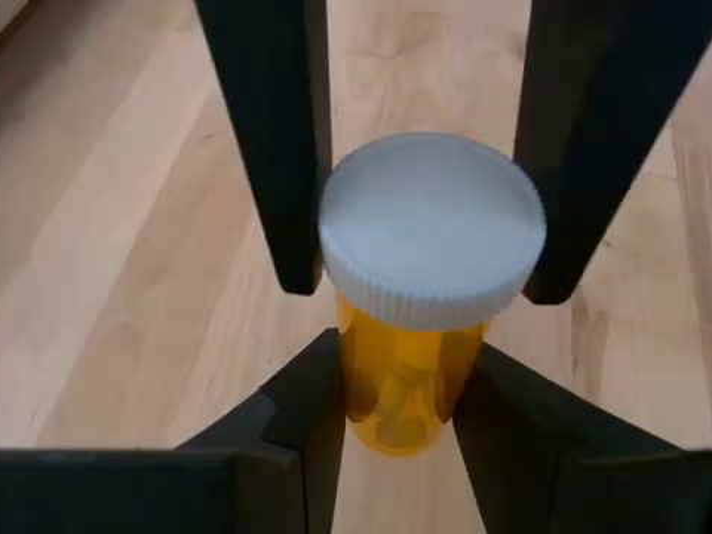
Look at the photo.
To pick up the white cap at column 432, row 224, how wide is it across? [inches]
That'd be about 1.0 in.
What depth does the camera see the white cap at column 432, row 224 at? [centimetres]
5.3 cm or so.
